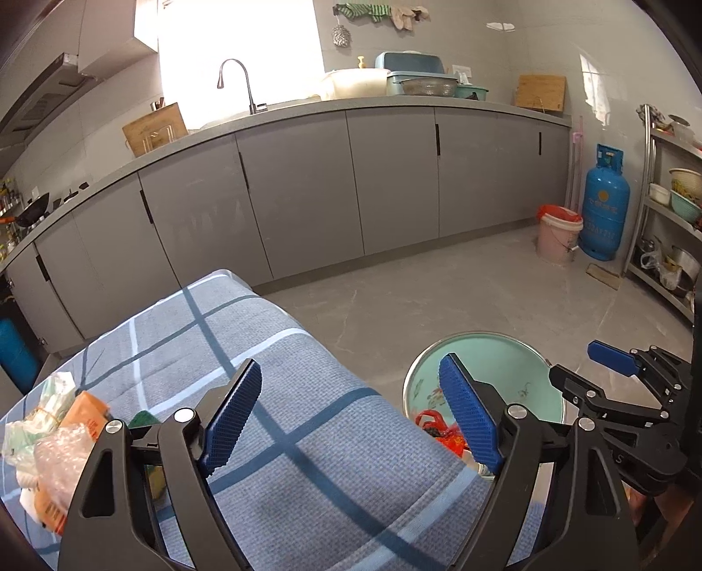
**Question:** I'd like the distance from the camera to the blue checked tablecloth at x=285, y=374. I need it in m.
**Answer:** Roughly 0.224 meters.

**Question:** I'd like the distance from the camera to the pink bucket at x=557, y=237. I need it in m.
**Answer:** Roughly 1.034 meters.

**Question:** I'd like the distance from the camera to the point at x=414, y=174. I need it in m.
**Answer:** Roughly 1.097 meters.

**Question:** I'd like the distance from the camera to the point at x=284, y=252. I need it in m.
**Answer:** Roughly 1.122 meters.

